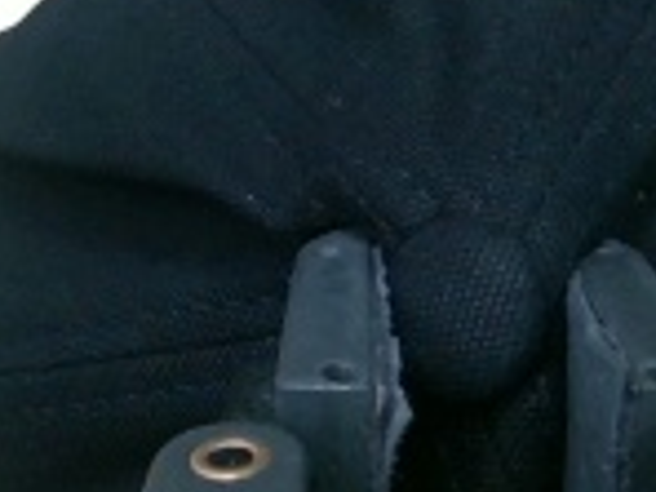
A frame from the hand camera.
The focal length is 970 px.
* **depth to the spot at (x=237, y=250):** 113 mm
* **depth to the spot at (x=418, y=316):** 96 mm
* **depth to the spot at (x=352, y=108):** 112 mm
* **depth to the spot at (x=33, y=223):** 127 mm
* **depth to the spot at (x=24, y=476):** 112 mm
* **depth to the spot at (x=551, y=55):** 114 mm
